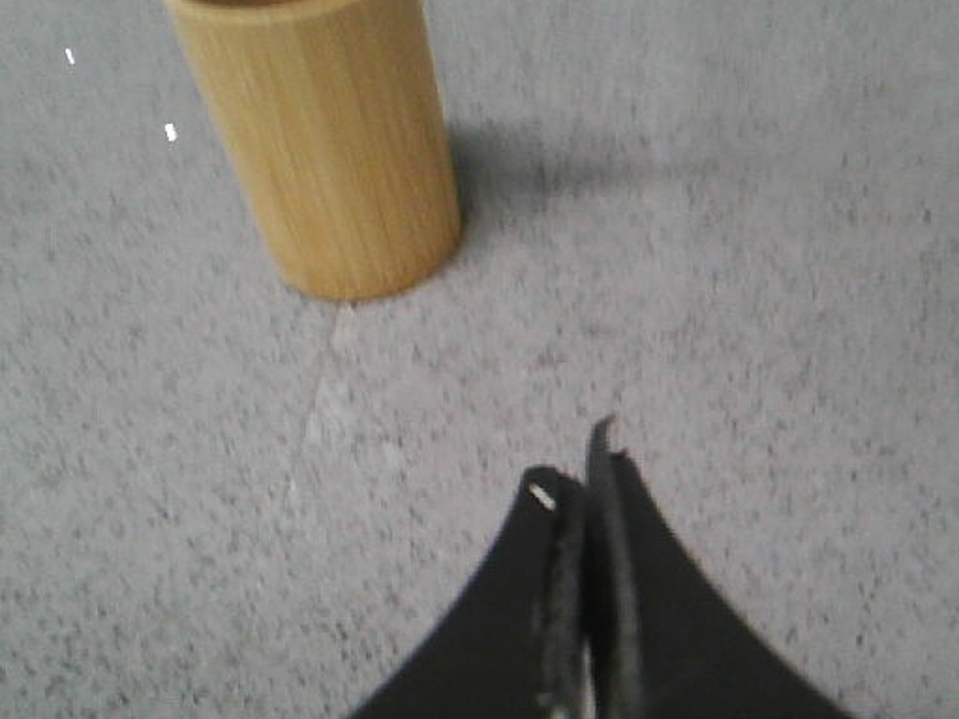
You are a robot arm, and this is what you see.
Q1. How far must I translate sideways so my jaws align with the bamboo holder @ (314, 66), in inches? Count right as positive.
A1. -3.2

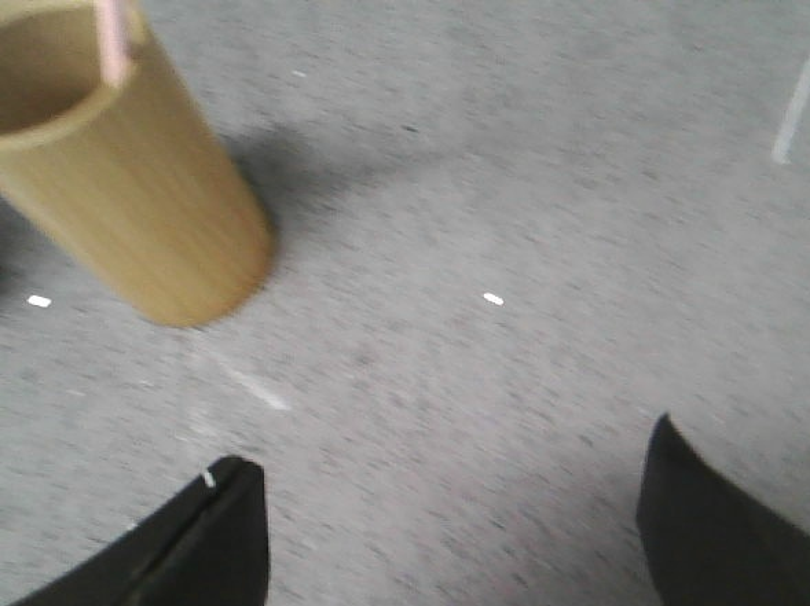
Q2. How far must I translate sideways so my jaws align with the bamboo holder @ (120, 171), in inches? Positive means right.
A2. -4.5

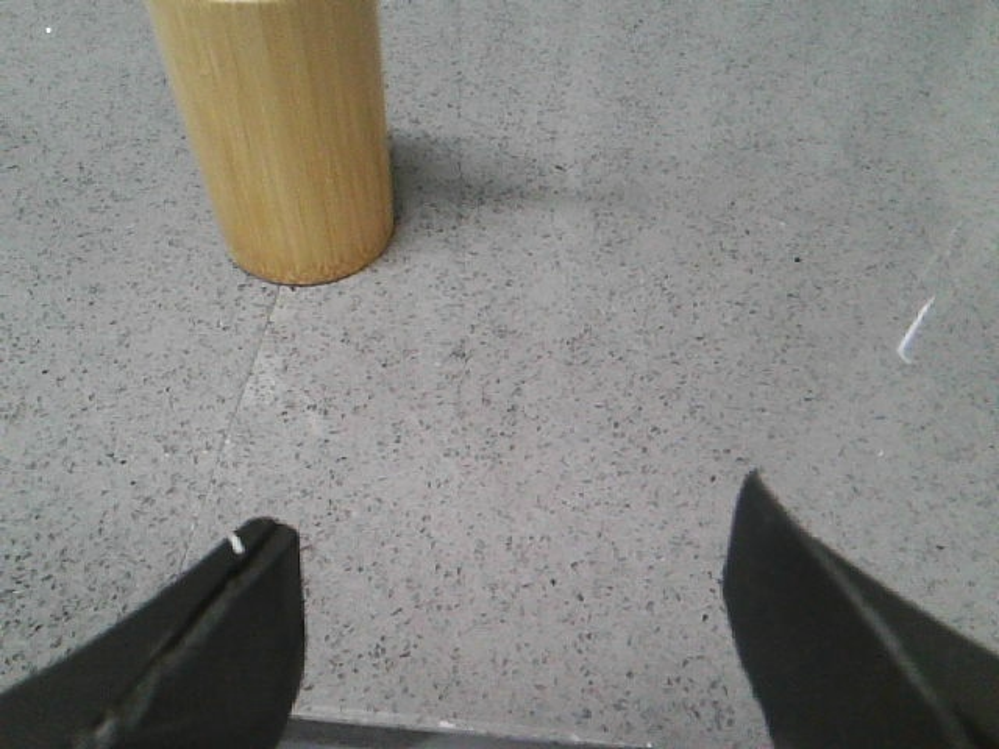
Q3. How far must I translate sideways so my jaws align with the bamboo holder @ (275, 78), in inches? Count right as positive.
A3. -3.1

